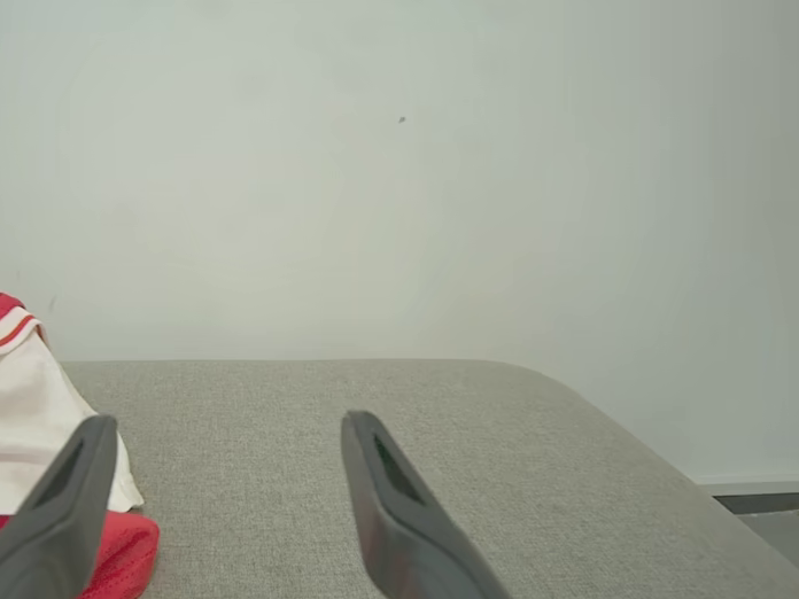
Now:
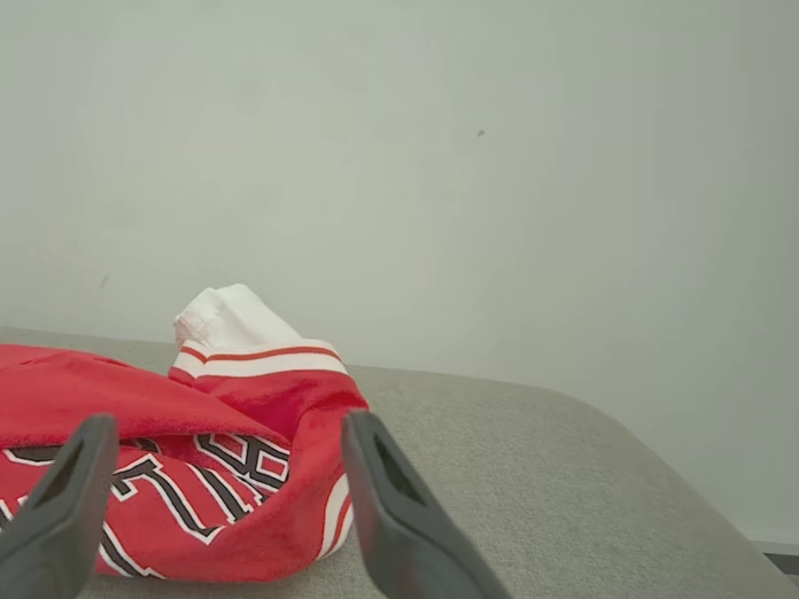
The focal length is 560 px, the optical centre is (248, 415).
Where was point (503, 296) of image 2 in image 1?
[442, 276]
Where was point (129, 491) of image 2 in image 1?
hidden
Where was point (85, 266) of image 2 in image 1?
[27, 293]
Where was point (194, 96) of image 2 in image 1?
[114, 113]
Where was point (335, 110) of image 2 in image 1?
[255, 112]
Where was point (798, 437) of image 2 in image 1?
[745, 379]
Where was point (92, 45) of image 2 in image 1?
[5, 73]
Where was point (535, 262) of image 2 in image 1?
[469, 239]
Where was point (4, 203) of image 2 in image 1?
out of view
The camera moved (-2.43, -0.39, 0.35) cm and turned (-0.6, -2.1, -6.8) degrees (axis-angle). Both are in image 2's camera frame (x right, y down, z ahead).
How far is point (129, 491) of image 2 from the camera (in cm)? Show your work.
Match in image 1: hidden, so can't triangulate
Estimated depth: about 23.2 cm
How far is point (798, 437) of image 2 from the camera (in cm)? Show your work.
Match in image 1: (745, 379)
Lens distortion: too large to triangulate
Estimated depth: about 73.4 cm
